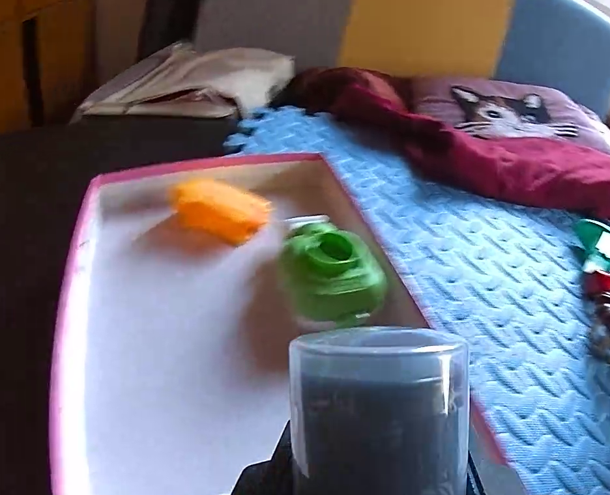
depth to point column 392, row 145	430 mm
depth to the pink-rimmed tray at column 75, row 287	204 mm
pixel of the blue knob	No blue knob visible
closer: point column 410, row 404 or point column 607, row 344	Point column 410, row 404
